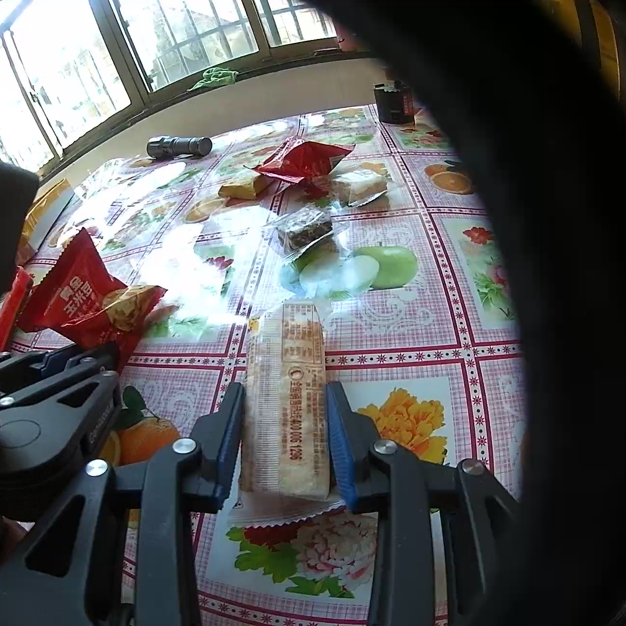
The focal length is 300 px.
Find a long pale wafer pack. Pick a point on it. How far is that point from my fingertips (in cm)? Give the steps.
Where the fingertips would meet: pixel (285, 399), depth ≈ 12.9 cm
Long pale wafer pack: pixel (284, 453), depth ≈ 9.5 cm
Ahead = object depth - fingertip depth = 9.5 - 12.9 = -3.4 cm
Right of the fingertips ≈ -0.1 cm
Down from the fingertips ≈ 1.0 cm
Total distance = √(ahead² + right² + down²) = √((-3.4)² + (-0.1)² + 1.0²) = 3.5 cm
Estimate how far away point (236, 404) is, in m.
0.101
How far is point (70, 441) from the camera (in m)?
0.065
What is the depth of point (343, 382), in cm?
13.0
